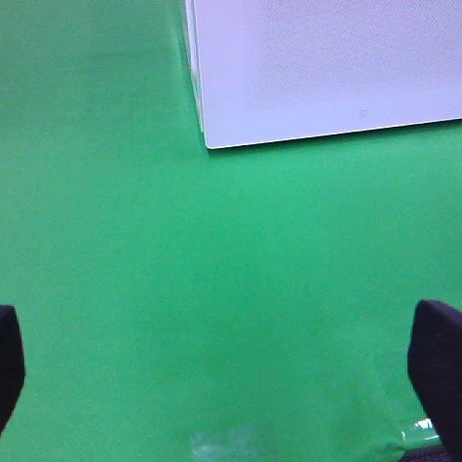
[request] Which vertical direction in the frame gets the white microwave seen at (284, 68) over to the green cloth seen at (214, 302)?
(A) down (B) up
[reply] A
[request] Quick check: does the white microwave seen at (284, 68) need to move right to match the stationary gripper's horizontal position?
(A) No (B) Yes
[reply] A
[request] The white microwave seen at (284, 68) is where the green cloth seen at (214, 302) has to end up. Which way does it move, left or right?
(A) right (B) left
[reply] A
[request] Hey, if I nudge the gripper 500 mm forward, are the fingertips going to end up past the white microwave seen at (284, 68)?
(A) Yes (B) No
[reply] A
